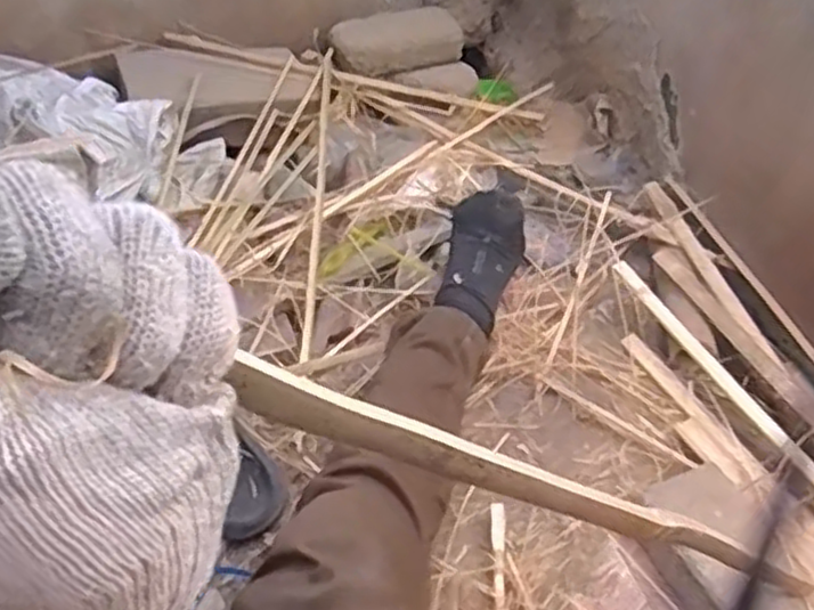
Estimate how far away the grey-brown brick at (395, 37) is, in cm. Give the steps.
Edge pixels: (333, 55), (462, 29)
Physical size ≈ 20.9 cm
Size in pixels = √((462 − 333)² + (55 − 29)²) = 132 px
Focal length ≈ 830 px
Depth = focal length × physical size ÷ size in pixels = 830 × 20.9 ÷ 132 = 131.4 cm
